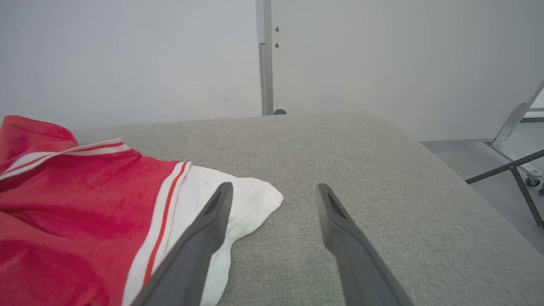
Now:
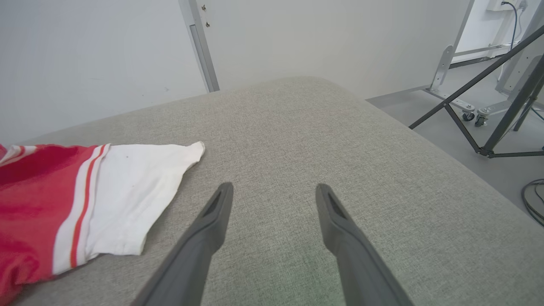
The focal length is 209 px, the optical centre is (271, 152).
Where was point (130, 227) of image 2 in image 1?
hidden
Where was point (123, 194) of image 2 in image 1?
[187, 225]
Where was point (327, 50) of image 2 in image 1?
[390, 87]
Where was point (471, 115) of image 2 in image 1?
[537, 181]
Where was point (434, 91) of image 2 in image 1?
[496, 146]
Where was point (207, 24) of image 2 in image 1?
[276, 45]
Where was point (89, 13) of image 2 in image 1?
[172, 20]
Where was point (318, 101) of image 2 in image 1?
[389, 151]
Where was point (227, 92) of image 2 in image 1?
[289, 120]
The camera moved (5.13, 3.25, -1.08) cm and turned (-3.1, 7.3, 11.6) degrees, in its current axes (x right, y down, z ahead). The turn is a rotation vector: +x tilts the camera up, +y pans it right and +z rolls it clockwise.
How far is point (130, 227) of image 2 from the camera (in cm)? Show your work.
Match in image 1: hidden, so can't triangulate
Estimated depth ≈ 16.0 cm
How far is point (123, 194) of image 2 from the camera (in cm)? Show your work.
Match in image 1: (187, 225)
Lens distortion: small
Without the rotation = (187, 225) rotated by (3.1, -7.3, -11.6) degrees = (173, 235)
Disparity in x = 173 - 123 = 50 px
Pixels from centre = 173 - 271 = -98 px
Depth = (focal length · move right - pixels from centre · move ahead) / disparity = (209 · 5.13 - (-98) · (-1.08)) / 50 = (1072.17 - 105.84) / 50 = 966.33 / 50 = 19.3 cm
